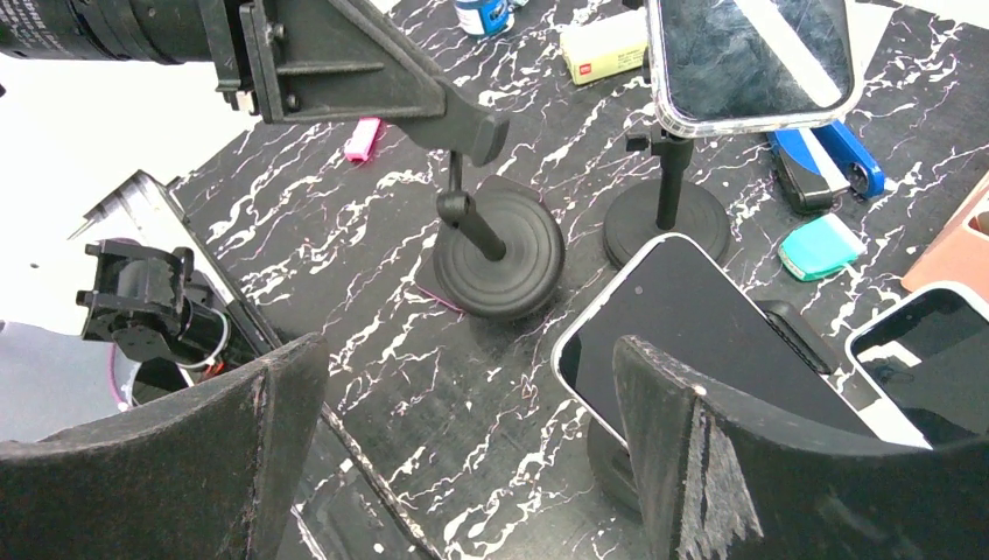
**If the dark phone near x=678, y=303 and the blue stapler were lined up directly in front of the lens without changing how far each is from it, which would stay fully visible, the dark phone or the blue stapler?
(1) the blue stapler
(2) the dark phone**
(2) the dark phone

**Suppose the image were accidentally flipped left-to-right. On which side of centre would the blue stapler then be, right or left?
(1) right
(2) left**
(2) left

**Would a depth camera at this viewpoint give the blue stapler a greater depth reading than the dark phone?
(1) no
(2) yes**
(2) yes

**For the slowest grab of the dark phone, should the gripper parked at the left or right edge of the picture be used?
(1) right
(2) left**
(2) left

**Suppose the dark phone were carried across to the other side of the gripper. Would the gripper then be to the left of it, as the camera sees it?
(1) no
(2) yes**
(1) no

